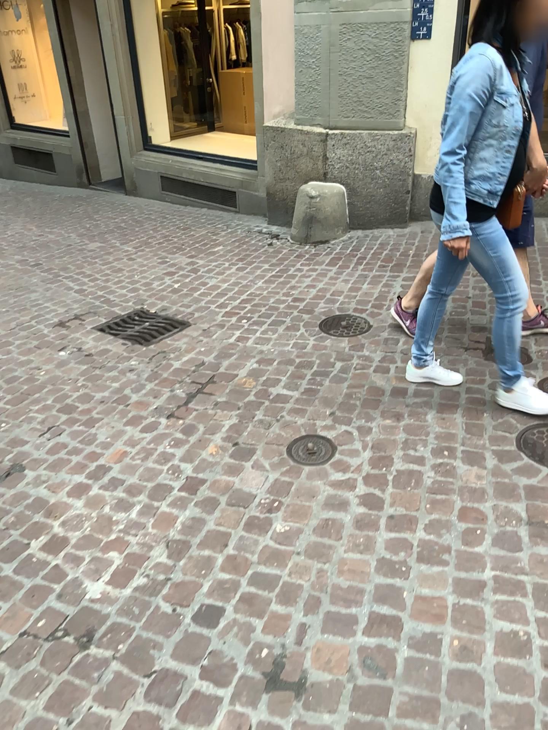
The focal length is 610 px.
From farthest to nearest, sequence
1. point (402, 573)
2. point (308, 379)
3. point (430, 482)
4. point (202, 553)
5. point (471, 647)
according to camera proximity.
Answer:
1. point (308, 379)
2. point (430, 482)
3. point (202, 553)
4. point (402, 573)
5. point (471, 647)

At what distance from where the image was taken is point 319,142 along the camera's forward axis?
4.73 m

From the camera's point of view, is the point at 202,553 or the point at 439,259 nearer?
the point at 202,553

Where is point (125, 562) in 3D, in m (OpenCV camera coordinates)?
(-0.48, 0.67, 2.00)

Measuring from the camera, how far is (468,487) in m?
2.17

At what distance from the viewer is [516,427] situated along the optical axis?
2.46 meters

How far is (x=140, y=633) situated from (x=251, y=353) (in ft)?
5.67

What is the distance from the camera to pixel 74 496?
7.59 ft

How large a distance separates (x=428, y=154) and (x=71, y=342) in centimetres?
301

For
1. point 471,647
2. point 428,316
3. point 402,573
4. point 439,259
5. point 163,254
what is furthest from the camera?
point 163,254

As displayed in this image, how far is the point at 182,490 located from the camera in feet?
7.56

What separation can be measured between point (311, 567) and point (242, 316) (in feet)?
6.61

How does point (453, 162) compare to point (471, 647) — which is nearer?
point (471, 647)

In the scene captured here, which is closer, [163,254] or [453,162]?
[453,162]

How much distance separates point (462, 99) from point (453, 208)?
357 mm

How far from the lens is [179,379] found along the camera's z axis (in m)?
3.07

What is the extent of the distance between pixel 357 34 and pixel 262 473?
3357mm

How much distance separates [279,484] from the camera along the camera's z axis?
7.51 feet

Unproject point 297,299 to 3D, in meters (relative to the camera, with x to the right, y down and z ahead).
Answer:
(0.15, -0.36, 3.83)

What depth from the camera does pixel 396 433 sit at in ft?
8.20

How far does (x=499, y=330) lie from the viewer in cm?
239

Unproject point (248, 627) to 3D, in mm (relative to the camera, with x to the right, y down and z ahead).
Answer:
(-70, 771, 1733)

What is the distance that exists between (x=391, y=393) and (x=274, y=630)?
52.1 inches
